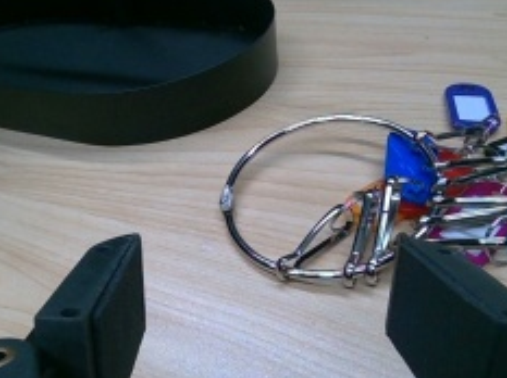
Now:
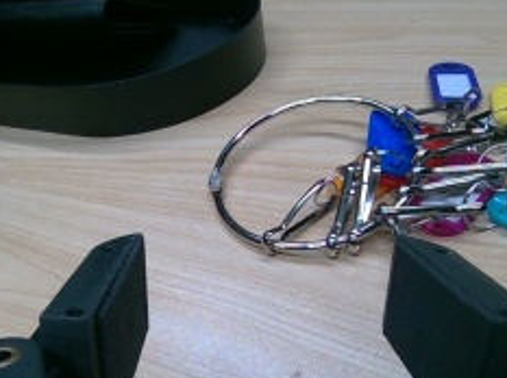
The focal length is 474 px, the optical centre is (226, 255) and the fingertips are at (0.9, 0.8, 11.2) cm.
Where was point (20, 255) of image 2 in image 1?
[22, 269]
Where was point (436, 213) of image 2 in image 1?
[457, 247]
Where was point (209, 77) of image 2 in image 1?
[222, 87]
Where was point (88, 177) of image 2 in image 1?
[93, 188]
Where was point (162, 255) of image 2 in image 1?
[169, 276]
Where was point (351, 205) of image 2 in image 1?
[369, 233]
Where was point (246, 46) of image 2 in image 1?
[261, 57]
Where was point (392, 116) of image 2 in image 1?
[411, 139]
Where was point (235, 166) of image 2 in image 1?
[247, 184]
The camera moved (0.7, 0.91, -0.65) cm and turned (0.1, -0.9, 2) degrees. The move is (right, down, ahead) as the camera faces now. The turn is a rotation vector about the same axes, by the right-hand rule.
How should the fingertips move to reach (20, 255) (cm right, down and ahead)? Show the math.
Same point in image 1: (22, 269)
Lens distortion: small
Corrected for the turn = (22, 269) rotated by (-0.1, 0.9, -2) degrees = (31, 277)
Shift in y = 277 - 255 = 22 px
Pixels from centre = 277 - 255 = 22 px
Depth = (focal length * move down - pixels from centre * move ahead) / shift = (474 * 0.91 - 22 * (-0.65)) / 22 = (431.34 - (-14.3)) / 22 = 445.64 / 22 = 20.3 cm
Right of the camera = (x - centre x) * depth / focal length = (20 - 226) * 20.3 / 474 = -8.8 cm
Down from the camera = (y - centre y) * depth / focal length = (255 - 255) * 20.3 / 474 = 0.0 cm
From the fingertips = (right, down, depth) - fingertips = (-8.8, 0.0, 20.3) - (0.9, 0.8, 11.2) = (-9.7, -0.8, 9.1) cm
Is that point where the fingertips would close? no
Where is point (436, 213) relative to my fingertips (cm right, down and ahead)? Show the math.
Same point in image 1: (457, 247)
Lens distortion: small
Corrected for the turn = (457, 247) rotated by (-0.1, 0.9, -2) degrees = (466, 240)
Shift in x = 466 - 436 = 30 px
Pixels from centre = 466 - 226 = 240 px
Depth = (focal length * move right - pixels from centre * move ahead) / shift = (474 * 0.7 - 240 * (-0.65)) / 30 = (331.8 - (-156)) / 30 = 487.8 / 30 = 16.3 cm
Right of the camera = (x - centre x) * depth / focal length = (436 - 226) * 16.3 / 474 = 7.2 cm
Down from the camera = (y - centre y) * depth / focal length = (213 - 255) * 16.3 / 474 = -1.4 cm
From the fingertips = (right, down, depth) - fingertips = (7.2, -1.4, 16.3) - (0.9, 0.8, 11.2) = (6.3, -2.2, 5.1) cm
Is that point where the fingertips would close? no
